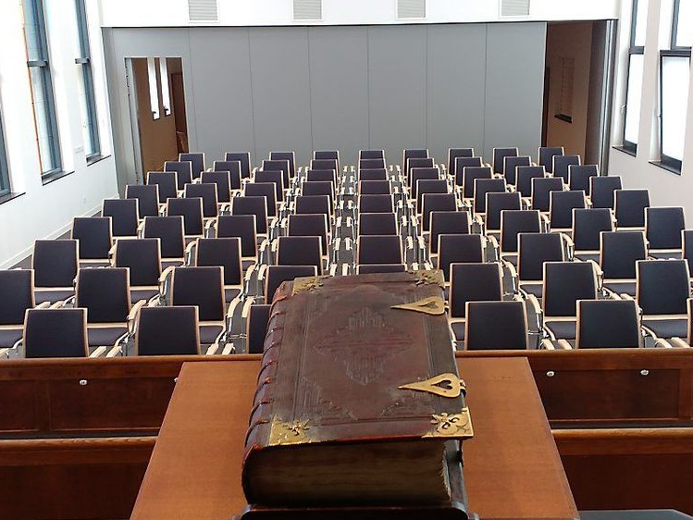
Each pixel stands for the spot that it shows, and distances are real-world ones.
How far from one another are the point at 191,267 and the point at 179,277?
0.12m

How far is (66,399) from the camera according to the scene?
392cm

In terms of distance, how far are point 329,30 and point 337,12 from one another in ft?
1.17

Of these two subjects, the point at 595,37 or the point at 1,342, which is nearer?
the point at 1,342

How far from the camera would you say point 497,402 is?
1.84 metres

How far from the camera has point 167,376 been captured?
3878 millimetres

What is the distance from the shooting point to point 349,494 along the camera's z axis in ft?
4.42

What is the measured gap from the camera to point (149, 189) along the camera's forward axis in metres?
9.77

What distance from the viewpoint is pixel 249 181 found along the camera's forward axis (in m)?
10.7

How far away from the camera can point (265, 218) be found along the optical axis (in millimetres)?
8789

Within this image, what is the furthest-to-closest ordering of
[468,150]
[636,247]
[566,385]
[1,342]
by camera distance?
[468,150] → [636,247] → [1,342] → [566,385]

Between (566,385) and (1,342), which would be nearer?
(566,385)

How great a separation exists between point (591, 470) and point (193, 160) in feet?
35.7

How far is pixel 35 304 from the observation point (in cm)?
649

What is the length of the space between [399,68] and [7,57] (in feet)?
22.6

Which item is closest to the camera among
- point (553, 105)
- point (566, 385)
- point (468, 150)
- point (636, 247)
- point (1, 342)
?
point (566, 385)

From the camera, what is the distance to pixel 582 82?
16.0 m

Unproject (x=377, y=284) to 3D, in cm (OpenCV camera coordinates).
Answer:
(7, 6, 185)

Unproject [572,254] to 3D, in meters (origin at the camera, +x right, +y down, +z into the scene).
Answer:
(2.23, -0.05, 7.82)

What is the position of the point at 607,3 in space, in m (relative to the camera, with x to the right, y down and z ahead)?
(4.49, -4.42, 13.68)

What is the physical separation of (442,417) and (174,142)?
18089 mm

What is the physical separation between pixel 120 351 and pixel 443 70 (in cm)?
1014
